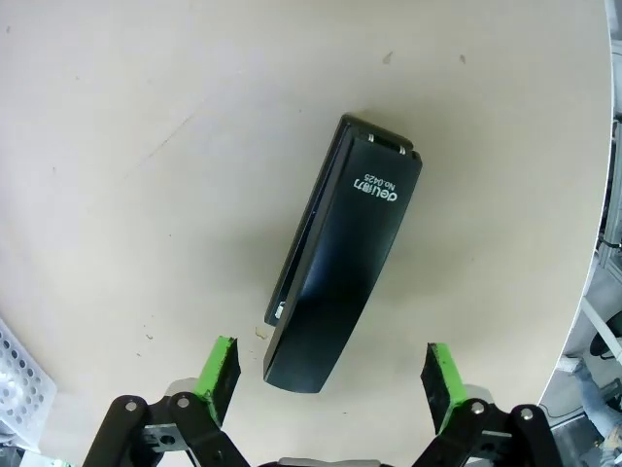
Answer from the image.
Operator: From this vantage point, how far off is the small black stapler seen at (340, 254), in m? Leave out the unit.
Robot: 0.129
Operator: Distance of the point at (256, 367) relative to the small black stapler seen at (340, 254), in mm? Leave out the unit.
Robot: 134
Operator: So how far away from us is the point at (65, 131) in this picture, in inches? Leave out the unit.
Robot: 5.7
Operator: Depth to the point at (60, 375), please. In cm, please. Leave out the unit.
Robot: 25.2
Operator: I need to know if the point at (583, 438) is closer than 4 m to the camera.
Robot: yes
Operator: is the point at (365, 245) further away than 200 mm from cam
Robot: no
